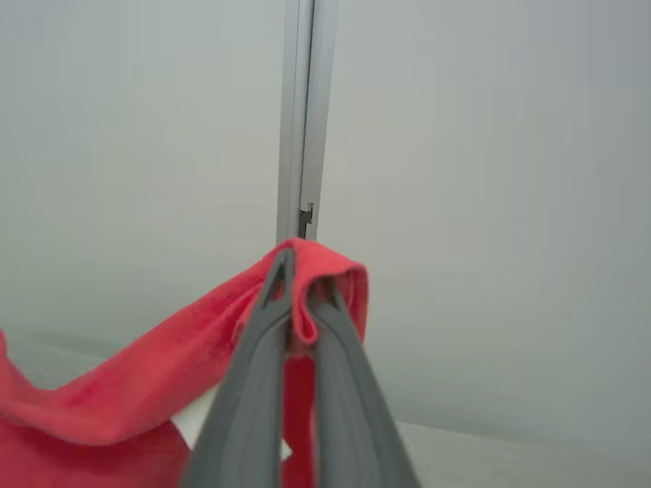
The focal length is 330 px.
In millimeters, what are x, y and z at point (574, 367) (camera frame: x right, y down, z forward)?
(389, 193, 535)

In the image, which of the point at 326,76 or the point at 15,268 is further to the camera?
the point at 15,268

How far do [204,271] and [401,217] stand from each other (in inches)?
13.60

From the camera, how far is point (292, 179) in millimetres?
504

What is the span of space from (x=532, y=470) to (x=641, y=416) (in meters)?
0.382

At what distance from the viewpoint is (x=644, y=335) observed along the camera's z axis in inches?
19.75

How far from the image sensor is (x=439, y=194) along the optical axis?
0.478m

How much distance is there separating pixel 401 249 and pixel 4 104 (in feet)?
2.369

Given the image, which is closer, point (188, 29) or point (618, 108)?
point (618, 108)

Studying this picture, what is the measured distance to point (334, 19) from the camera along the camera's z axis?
425mm

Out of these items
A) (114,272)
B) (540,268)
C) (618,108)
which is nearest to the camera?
(618,108)

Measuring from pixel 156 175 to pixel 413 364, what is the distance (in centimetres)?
53.5

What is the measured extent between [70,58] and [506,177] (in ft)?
2.221

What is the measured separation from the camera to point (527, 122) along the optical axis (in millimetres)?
432

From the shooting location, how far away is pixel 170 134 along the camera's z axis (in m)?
0.502

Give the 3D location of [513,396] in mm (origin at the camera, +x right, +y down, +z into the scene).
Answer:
(313, 255, 568)

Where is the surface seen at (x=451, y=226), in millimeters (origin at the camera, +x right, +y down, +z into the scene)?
(181, -26, 490)

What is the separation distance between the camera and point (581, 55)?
40.0 centimetres

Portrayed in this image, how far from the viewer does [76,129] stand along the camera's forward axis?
1.709 ft

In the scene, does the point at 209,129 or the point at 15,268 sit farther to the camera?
the point at 15,268

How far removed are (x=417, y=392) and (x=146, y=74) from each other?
68.3 centimetres

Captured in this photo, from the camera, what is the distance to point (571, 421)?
56.6 centimetres

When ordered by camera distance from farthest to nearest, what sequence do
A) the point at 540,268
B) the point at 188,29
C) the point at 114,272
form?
the point at 114,272 → the point at 540,268 → the point at 188,29
